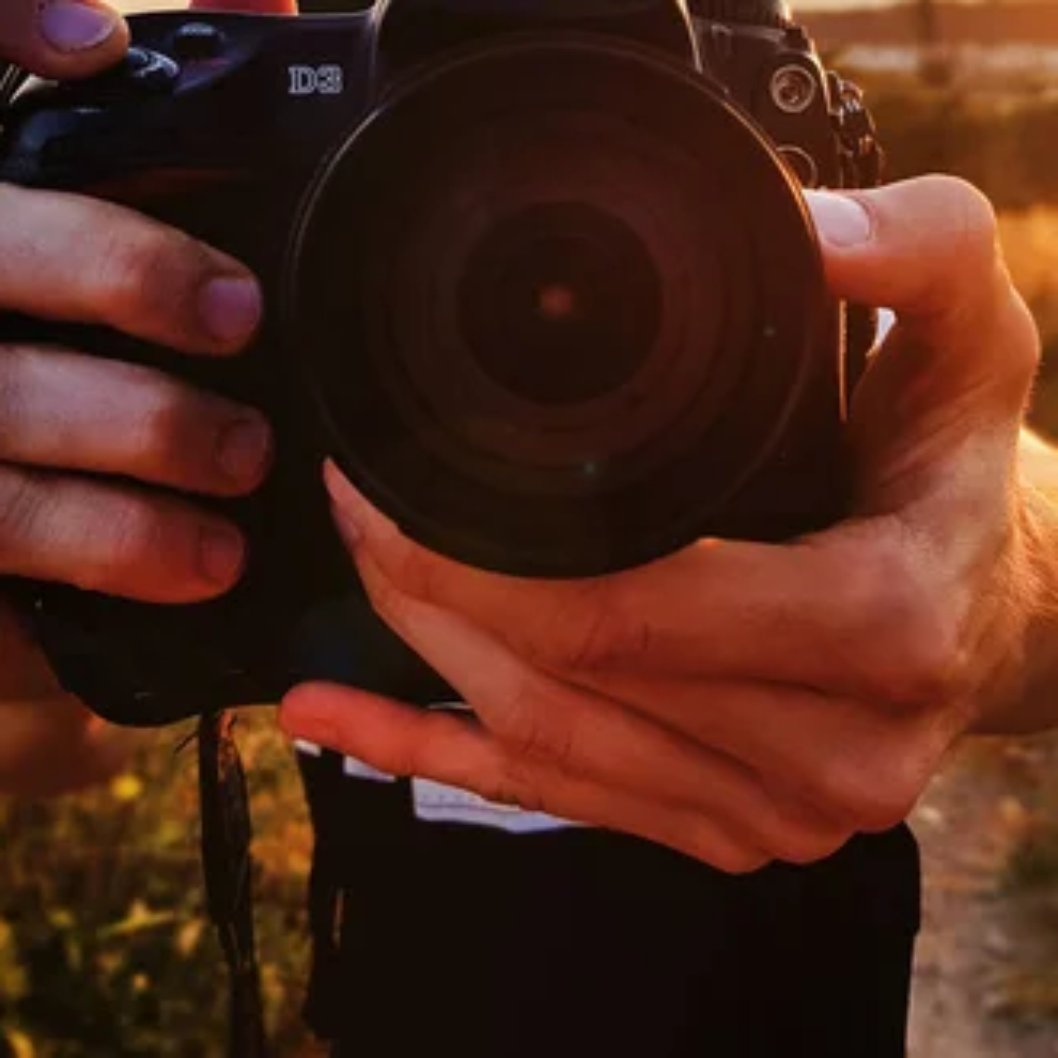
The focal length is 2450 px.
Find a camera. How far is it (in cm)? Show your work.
Location: (469, 274)
Edges: (20, 607), (803, 30)
Size in the image = √((803 − 20)² + (607 − 30)²) = 973 px
Actual size ≈ 17.0 cm
Depth = focal length × actual size ÷ size in the image = 2450 × 17.0 ÷ 973 = 42.8 cm
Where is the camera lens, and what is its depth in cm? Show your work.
Location: (553, 306)
Edges: (482, 49), (629, 562)
Size in the image = √((629 − 482)² + (562 − 49)²) = 534 px
Actual size ≈ 9.2 cm
Depth = focal length × actual size ÷ size in the image = 2450 × 9.2 ÷ 534 = 42.2 cm
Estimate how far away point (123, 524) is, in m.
0.453
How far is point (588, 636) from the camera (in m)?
0.416
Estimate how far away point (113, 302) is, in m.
0.444
